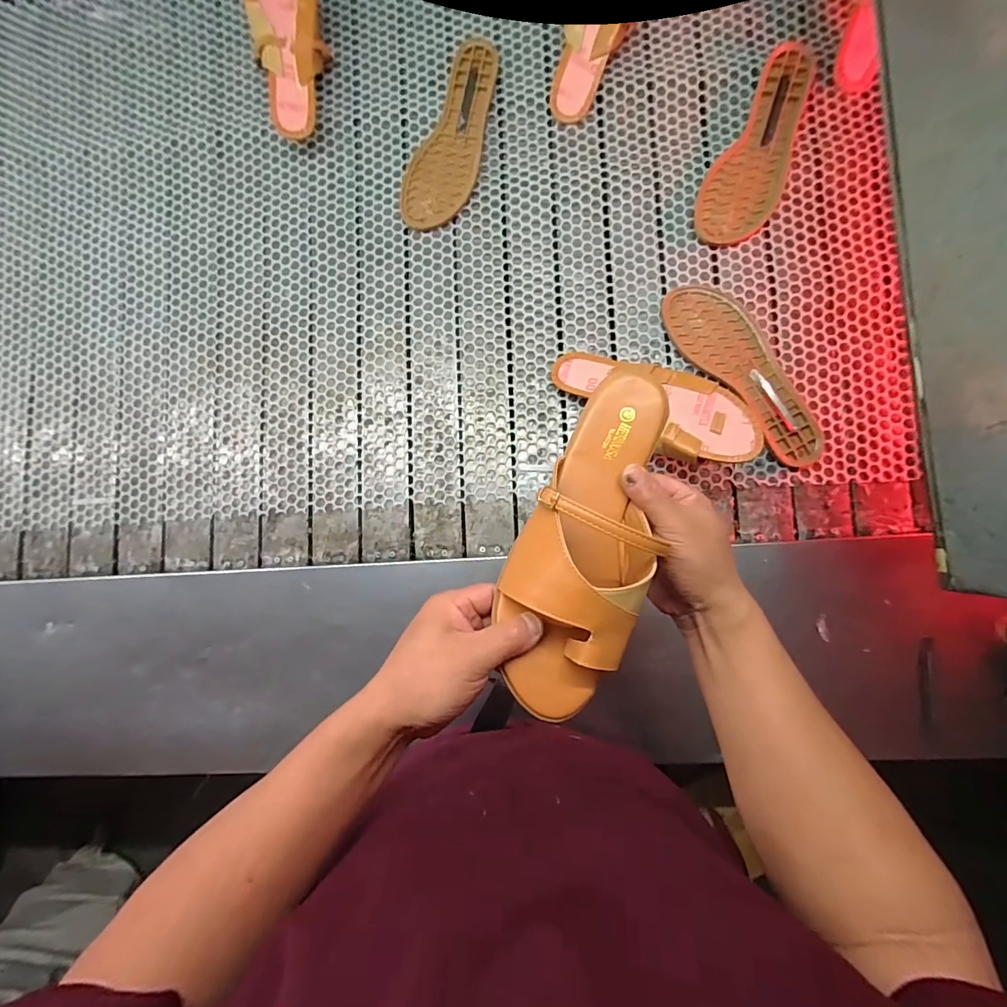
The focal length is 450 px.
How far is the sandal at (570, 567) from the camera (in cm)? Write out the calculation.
Edge pixels: (653, 380), (522, 707)
Real span ≈ 24.0 cm
Span in the image = sqrt((653 - 522)^2 + (707 - 380)^2) = 352 px
Distance from the camera = focal length * real span / span in the image = 450 * 24.0 / 352 = 30.7 cm
